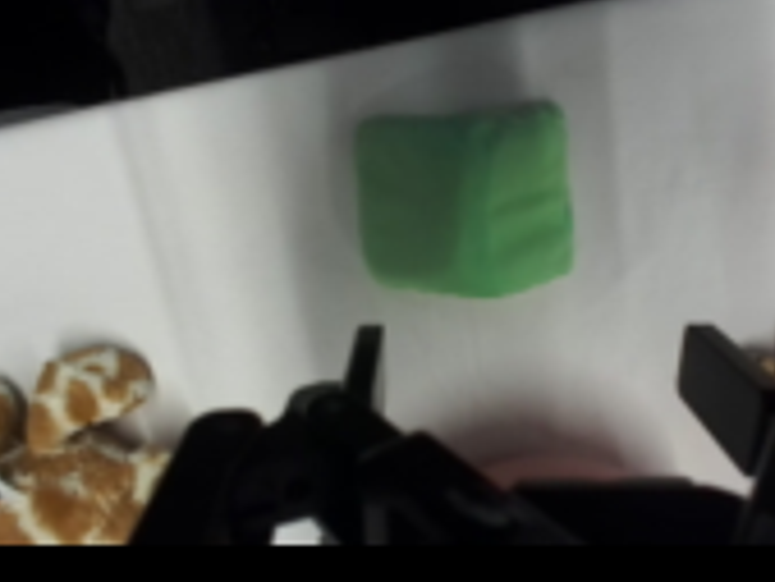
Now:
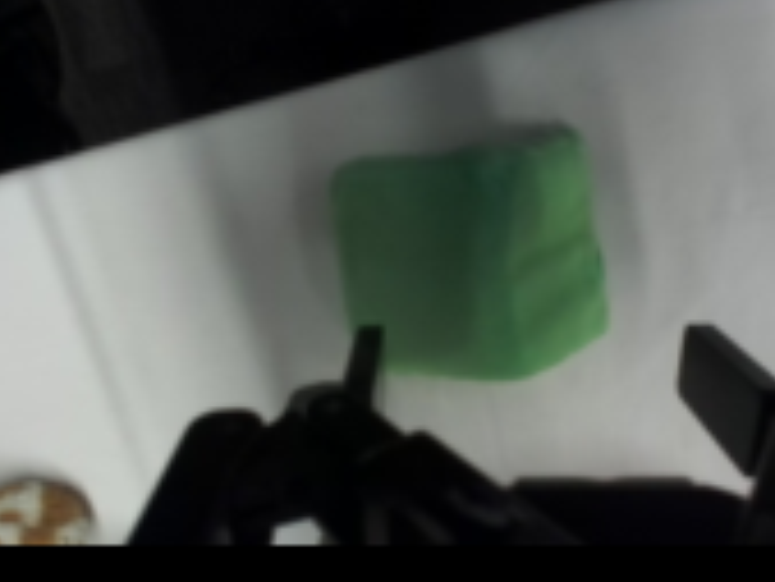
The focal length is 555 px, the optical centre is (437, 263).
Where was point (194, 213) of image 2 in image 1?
[246, 149]
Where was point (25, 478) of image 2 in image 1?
[104, 344]
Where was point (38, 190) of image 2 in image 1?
[121, 123]
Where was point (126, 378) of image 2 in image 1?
[184, 276]
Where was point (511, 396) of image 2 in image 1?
[488, 319]
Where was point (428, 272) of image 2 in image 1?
[427, 210]
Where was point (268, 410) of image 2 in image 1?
[293, 312]
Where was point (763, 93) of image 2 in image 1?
[721, 85]
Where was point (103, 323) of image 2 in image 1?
[170, 231]
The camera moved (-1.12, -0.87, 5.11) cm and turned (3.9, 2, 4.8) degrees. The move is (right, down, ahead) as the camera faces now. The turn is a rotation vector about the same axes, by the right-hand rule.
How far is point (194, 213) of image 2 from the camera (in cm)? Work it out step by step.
Same point in image 1: (246, 149)
Lens distortion: small
With the camera's turn undone = (246, 149) rotated by (-3.9, -2, -4.8) degrees = (219, 204)
Shift in x = 219 - 194 = 25 px
Pixels from centre = 219 - 437 = -218 px
Depth = (focal length * move right - pixels from centre * move ahead) / shift = (555 * (-1.12) - (-218) * 5.11) / 25 = (-621.6 - (-1113.98)) / 25 = 492.38 / 25 = 19.7 cm
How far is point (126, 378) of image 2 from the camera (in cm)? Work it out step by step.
Same point in image 1: (184, 276)
Lens distortion: small
With the camera's turn undone = (184, 276) rotated by (-3.9, -2, -4.8) degrees = (162, 337)
Shift in y = 337 - 378 = -41 px
Pixels from centre = 337 - 263 = 74 px
Depth = (focal length * move down - pixels from centre * move ahead) / shift = (555 * (-0.87) - 74 * 5.11) / (-41) = (-482.85 - 378.14) / (-41) = -860.99 / (-41) = 21.0 cm
